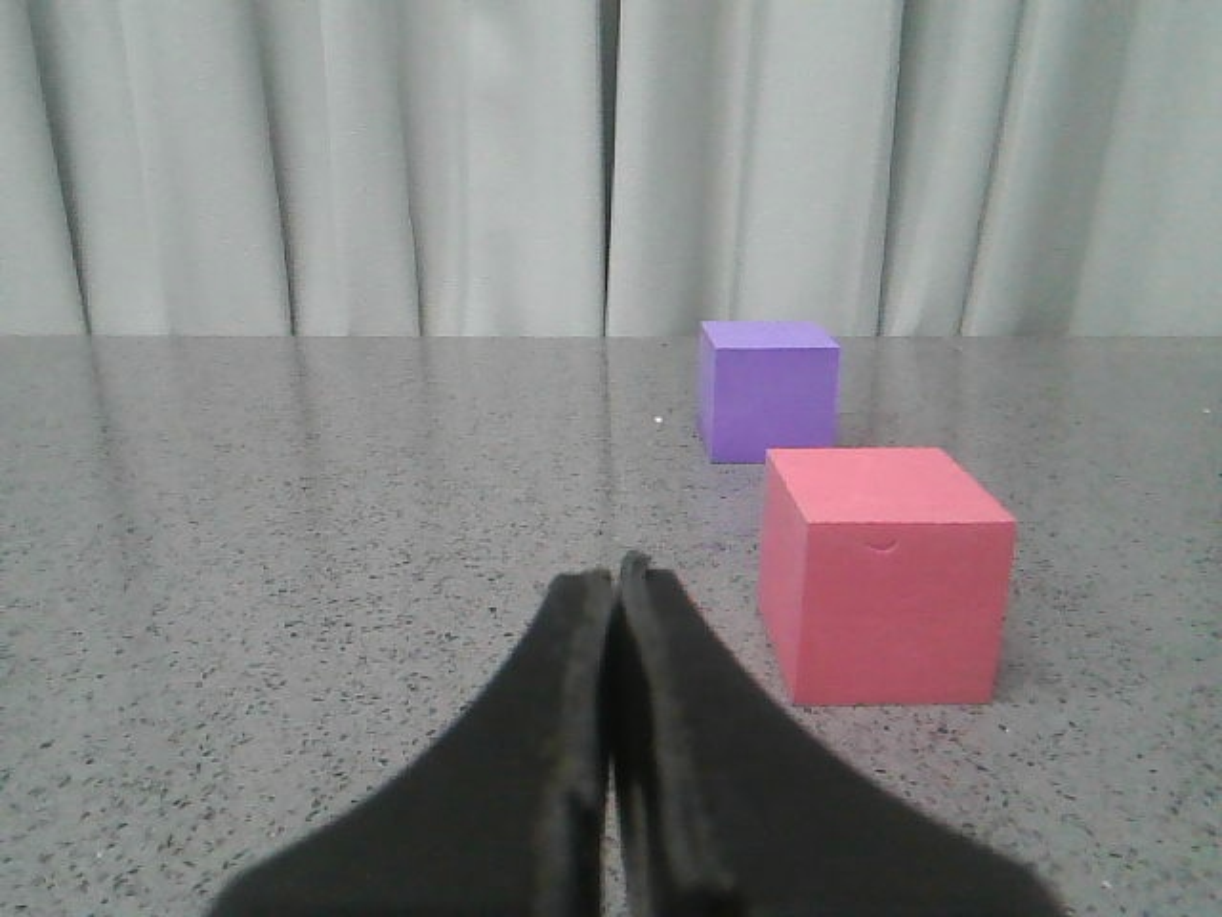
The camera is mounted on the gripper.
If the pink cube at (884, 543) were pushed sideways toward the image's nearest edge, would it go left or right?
Right.
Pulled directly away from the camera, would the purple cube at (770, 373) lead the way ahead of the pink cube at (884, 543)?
Yes.
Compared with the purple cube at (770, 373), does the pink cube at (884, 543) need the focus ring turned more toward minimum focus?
Yes.
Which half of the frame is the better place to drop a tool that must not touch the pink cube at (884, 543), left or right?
Left.
